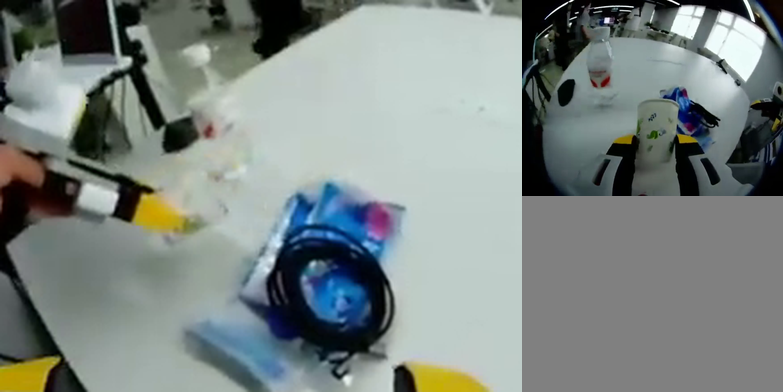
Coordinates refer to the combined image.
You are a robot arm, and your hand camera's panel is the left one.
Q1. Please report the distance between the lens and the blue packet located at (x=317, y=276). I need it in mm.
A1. 318 mm from the camera.

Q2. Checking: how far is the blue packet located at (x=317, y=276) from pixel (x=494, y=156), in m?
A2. Somewhere around 0.290 m.

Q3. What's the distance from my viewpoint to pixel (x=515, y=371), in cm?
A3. It's about 22.1 cm away.

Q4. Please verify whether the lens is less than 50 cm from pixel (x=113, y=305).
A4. yes

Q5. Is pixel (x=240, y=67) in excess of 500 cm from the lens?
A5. no

